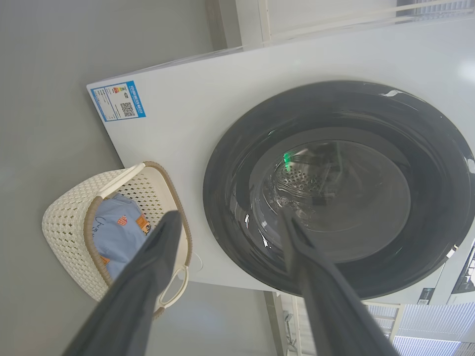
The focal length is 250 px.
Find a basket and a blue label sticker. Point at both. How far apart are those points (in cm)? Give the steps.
Basket: at (72, 247), depth ≈ 36.8 cm
Blue label sticker: at (116, 97), depth ≈ 45.6 cm
Offset in the image plane ≈ 25.6 cm
Depth offset = 45.6 − 36.8 = 8.8 cm
Total distance = √(offset in the image plane² + depth offset²) = √(25.6² + 8.8²) = 27.1 cm
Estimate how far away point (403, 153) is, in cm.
38.7
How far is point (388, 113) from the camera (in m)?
0.341
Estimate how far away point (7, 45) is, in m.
0.355
